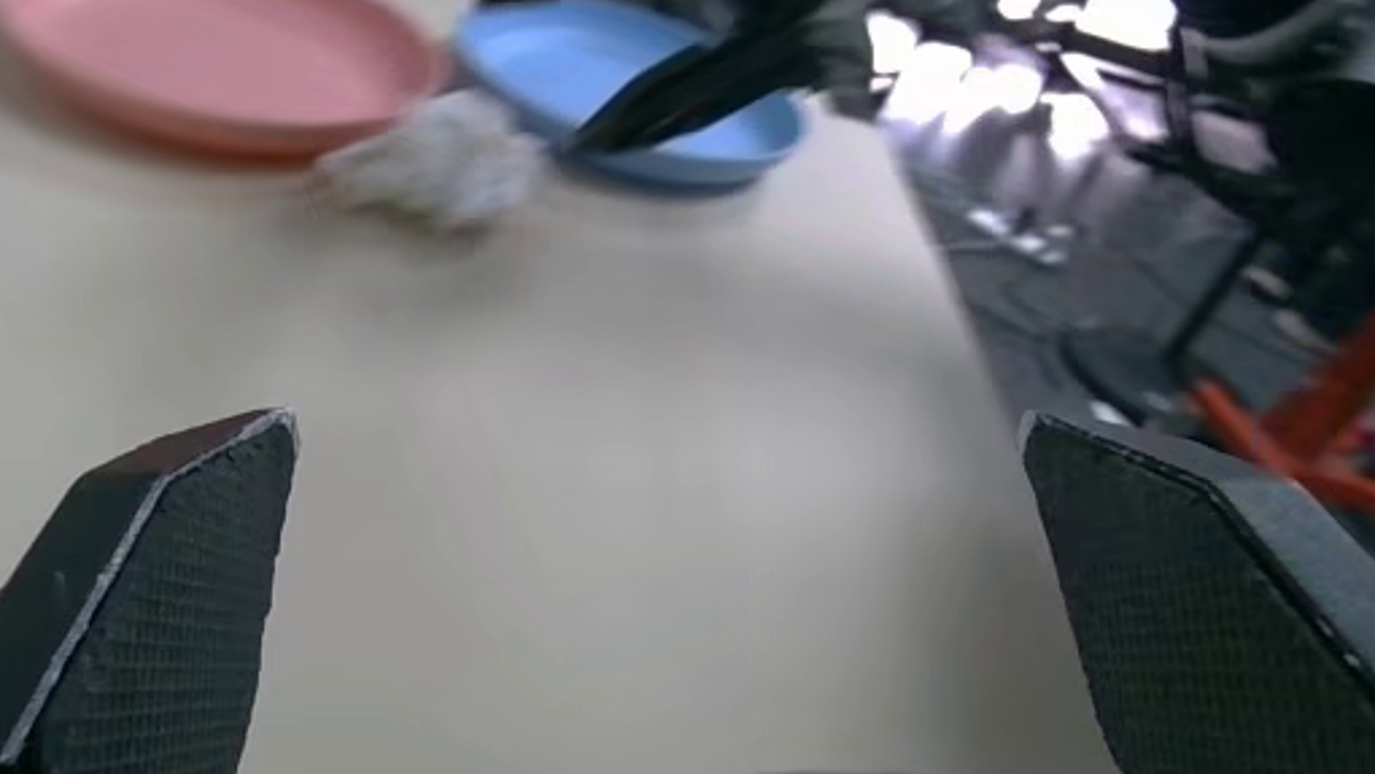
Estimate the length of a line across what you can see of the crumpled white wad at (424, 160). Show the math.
True span ≈ 5.3 cm
Edges: (400, 118), (466, 233)
Apparent span = √((466 − 400)² + (233 − 118)²) = 133 px
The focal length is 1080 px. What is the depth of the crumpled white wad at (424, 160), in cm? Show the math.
Distance = focal length × true span ÷ apparent span = 1080 × 5.3 ÷ 133 = 43.0 cm
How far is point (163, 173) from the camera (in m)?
0.408
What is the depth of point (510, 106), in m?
0.502
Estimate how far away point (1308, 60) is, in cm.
34.8
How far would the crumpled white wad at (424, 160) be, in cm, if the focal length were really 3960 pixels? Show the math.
Distance = focal length × true span ÷ apparent span = 3960 × 5.3 ÷ 133 = 157.8 cm
